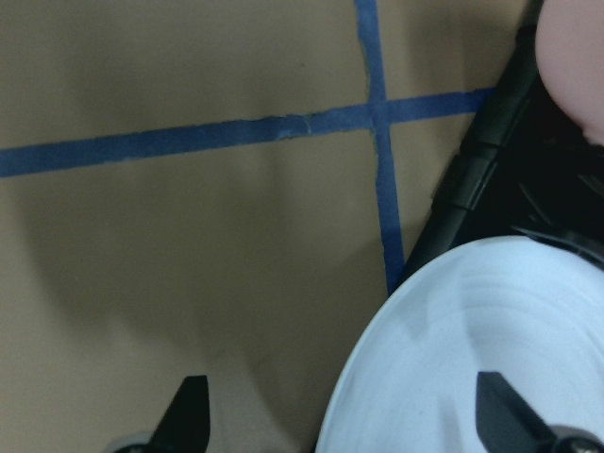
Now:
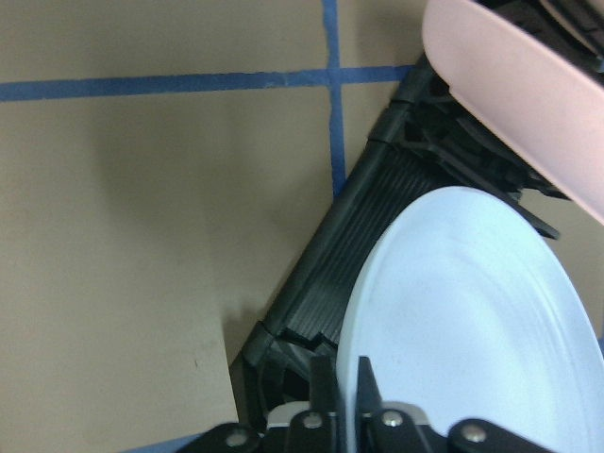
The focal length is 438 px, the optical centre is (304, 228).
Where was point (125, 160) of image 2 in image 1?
[67, 270]
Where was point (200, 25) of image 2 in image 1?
[173, 52]
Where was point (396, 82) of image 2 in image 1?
[469, 115]
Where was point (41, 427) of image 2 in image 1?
out of view
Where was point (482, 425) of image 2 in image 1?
on the gripper
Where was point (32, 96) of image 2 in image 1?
out of view
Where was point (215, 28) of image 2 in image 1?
[197, 56]
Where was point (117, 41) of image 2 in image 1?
[42, 88]
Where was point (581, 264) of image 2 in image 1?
out of view
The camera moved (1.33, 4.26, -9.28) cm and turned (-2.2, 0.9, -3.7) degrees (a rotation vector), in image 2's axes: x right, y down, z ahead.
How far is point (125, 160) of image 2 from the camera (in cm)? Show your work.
Match in image 1: (67, 270)
Lens distortion: small
With the camera's turn undone = (67, 270) rotated by (2.2, -0.9, 3.7) degrees = (57, 238)
Parallax in y = 238 - 160 = 78 px
Pixels from centre = 238 - 228 = 10 px
Depth = (focal length × move down - pixels from centre × move ahead) / parallax = (438 × 4.26 - 10 × (-9.28)) / 78 = (1865.88 - (-92.8)) / 78 = 1958.68 / 78 = 25.1 cm
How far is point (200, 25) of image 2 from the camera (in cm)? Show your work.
Match in image 1: (173, 52)
Lens distortion: small
With the camera's turn undone = (173, 52) rotated by (2.2, -0.9, 3.7) degrees = (176, 23)
Parallax in x = 176 - 200 = -24 px
Pixels from centre = 176 - 304 = -128 px
Depth = (focal length × move right - pixels from centre × move ahead) / parallax = (438 × 1.33 - (-128) × (-9.28)) / (-24) = (582.54 - 1187.84) / (-24) = -605.3 / (-24) = 25.2 cm
